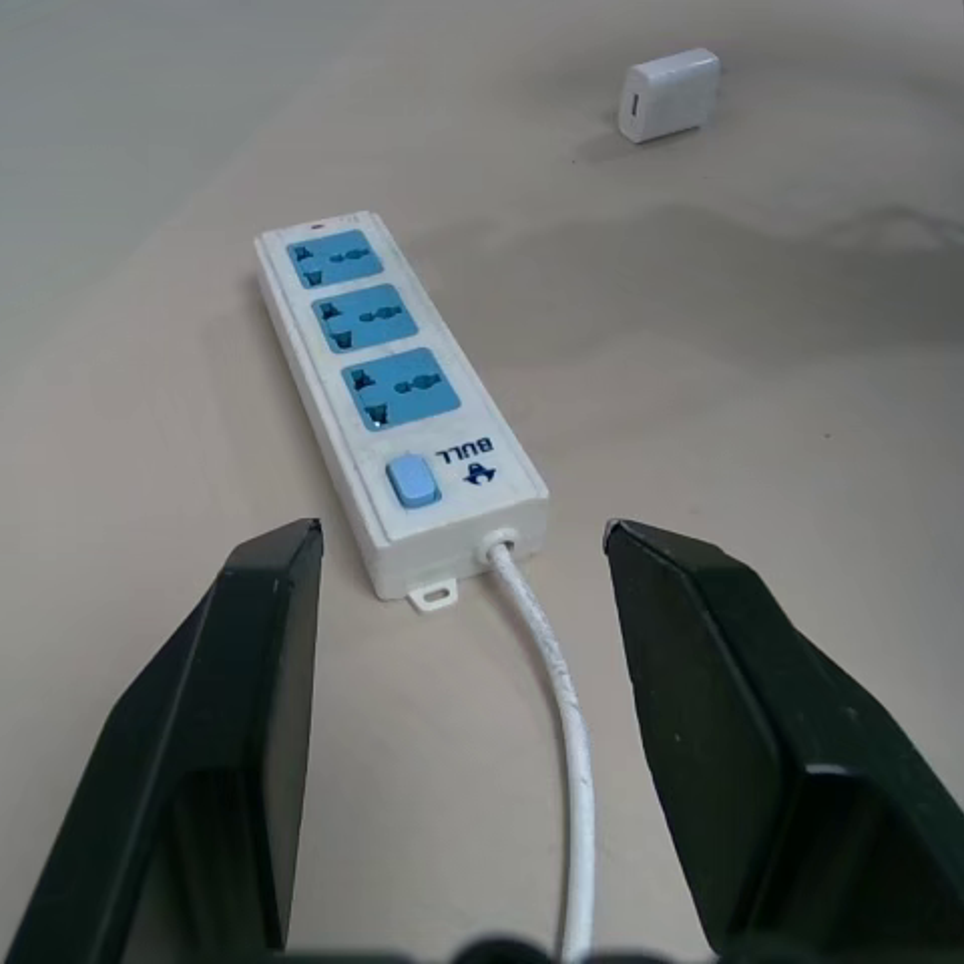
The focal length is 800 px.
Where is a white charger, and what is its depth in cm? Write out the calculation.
Location: (667, 95)
Opposite edges: (619, 110), (719, 81)
Apparent size = sqrt((719 - 619)^2 + (110 - 81)^2) = 104 px
Actual size ≈ 5.2 cm
Depth = focal length * actual size / apparent size = 800 * 5.2 / 104 = 40.0 cm
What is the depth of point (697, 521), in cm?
25.5
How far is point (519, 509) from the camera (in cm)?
22.7
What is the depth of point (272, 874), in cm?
6.6
